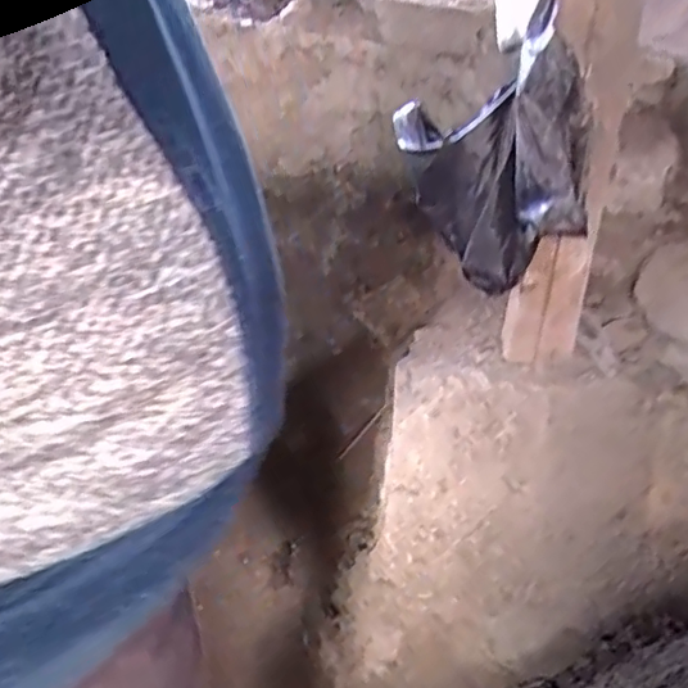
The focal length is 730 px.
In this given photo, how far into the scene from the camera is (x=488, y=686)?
1.081m

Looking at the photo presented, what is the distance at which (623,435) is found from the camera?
3.210 feet

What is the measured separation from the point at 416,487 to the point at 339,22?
0.755 metres

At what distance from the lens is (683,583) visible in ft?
3.318

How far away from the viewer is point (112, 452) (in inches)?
6.19

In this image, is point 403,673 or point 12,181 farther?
point 403,673

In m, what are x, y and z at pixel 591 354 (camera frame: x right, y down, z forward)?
(0.358, 0.016, 1.047)

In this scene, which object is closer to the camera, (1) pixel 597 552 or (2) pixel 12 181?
(2) pixel 12 181

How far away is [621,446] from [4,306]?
3.151ft

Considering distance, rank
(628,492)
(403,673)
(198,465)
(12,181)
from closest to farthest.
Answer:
(12,181), (198,465), (628,492), (403,673)

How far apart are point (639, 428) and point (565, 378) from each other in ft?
0.395

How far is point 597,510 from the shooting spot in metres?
1.004

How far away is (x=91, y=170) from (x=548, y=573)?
3.332 ft

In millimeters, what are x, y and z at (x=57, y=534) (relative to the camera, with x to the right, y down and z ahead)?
(-61, 41, 157)

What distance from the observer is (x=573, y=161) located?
0.859 metres

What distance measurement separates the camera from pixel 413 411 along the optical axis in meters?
1.041

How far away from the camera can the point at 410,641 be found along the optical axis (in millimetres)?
1086

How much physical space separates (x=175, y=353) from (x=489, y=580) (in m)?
0.983

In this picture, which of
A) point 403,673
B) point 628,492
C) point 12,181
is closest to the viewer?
point 12,181

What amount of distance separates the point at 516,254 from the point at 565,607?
52.2 cm

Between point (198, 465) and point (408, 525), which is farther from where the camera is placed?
point (408, 525)

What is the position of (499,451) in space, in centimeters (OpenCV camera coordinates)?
(22.1, 15.2, 102.4)

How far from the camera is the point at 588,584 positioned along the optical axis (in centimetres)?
103.8
